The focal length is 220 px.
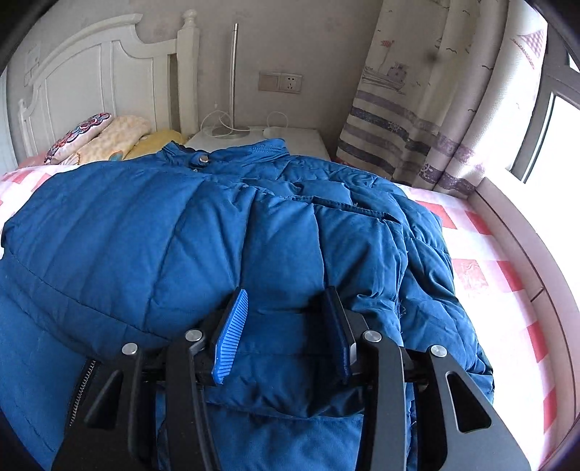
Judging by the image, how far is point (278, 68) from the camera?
724mm

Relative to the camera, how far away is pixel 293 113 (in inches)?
33.99

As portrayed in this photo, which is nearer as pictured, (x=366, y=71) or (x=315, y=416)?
(x=315, y=416)

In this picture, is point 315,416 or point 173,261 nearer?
point 315,416

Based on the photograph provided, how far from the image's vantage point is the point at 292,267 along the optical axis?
12.6 centimetres

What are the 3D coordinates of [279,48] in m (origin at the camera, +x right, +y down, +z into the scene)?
(-0.044, -0.767, 0.658)

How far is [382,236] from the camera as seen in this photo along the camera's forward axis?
0.468ft

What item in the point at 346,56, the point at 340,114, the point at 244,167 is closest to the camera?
the point at 244,167

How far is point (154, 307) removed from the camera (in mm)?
98

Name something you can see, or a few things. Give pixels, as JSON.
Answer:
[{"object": "headboard", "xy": [102, 76]}]

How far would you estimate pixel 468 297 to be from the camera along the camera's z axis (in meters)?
0.17

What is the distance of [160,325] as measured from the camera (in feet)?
0.30

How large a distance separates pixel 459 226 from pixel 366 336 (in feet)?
0.97

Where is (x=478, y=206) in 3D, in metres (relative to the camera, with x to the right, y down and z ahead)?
(0.347, -0.060, 0.303)

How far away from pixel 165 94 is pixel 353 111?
2.584ft

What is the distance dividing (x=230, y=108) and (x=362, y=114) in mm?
540

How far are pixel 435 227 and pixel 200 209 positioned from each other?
20.7 cm

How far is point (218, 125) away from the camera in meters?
0.86
